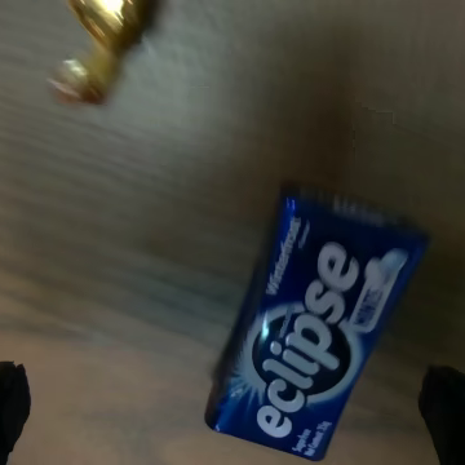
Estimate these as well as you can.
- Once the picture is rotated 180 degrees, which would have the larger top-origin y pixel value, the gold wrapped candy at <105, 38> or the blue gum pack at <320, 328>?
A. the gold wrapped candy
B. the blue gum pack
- A
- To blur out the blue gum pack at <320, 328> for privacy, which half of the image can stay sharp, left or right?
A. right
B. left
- B
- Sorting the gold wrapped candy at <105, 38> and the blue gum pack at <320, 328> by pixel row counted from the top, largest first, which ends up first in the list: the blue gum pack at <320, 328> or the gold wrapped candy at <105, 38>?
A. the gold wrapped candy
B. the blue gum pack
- B
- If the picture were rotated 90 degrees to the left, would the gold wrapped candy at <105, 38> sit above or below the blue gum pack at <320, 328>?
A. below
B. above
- A
